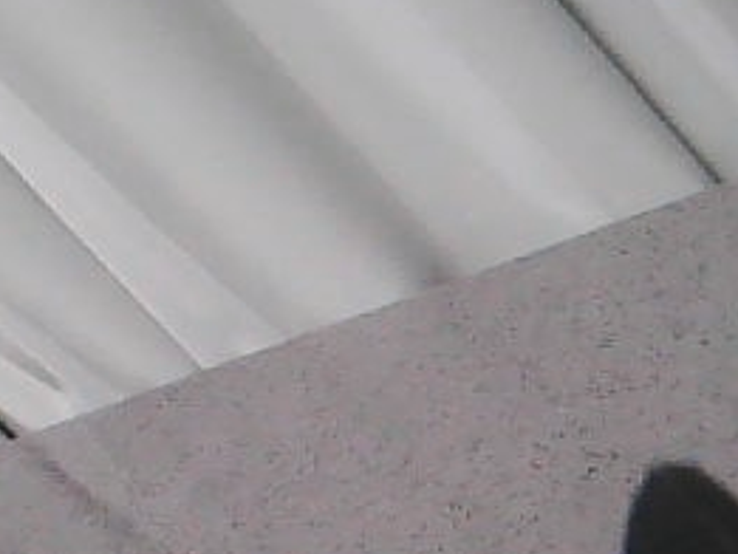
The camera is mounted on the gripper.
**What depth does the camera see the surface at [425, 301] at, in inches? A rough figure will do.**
29 inches

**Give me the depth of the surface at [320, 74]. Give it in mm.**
699 millimetres

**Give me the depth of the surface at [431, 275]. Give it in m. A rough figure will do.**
0.75 metres

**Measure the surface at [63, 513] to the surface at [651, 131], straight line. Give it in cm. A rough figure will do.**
45 centimetres

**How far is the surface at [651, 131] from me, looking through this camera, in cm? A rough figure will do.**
64 centimetres

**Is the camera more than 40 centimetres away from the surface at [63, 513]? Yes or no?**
yes

